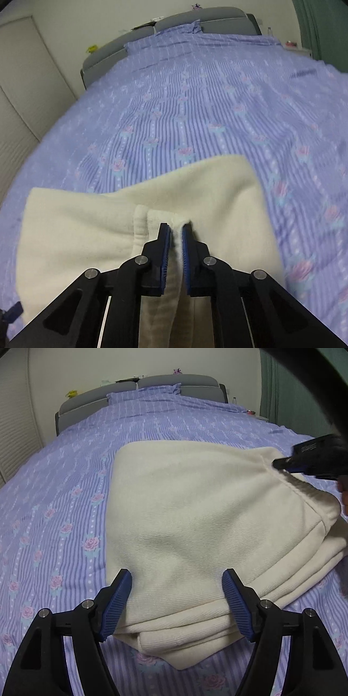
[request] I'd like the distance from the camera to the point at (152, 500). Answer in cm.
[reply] 15.5 centimetres
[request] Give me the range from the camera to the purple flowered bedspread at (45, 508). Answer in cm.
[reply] 25.7 centimetres
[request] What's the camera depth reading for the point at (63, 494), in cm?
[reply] 28.5 centimetres
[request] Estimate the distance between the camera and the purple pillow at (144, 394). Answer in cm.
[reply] 117.5 centimetres
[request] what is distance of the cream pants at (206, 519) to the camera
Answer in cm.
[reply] 13.7 centimetres
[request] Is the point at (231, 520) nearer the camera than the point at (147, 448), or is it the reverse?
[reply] the point at (231, 520)
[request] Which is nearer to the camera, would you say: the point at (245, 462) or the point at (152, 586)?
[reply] the point at (152, 586)
